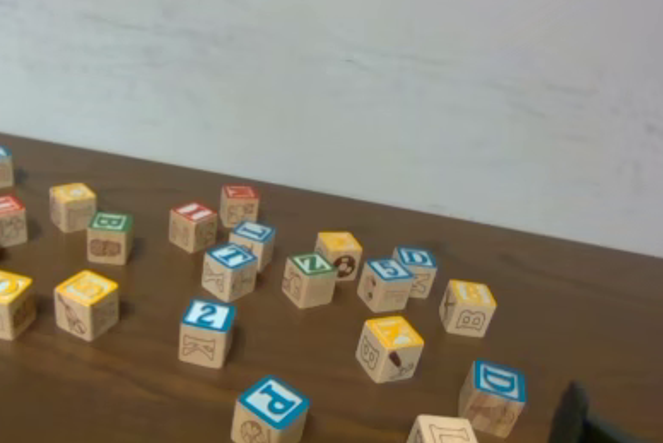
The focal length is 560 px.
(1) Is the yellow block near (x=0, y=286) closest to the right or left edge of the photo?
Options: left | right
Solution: left
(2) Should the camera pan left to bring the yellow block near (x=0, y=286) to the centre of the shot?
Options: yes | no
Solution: yes
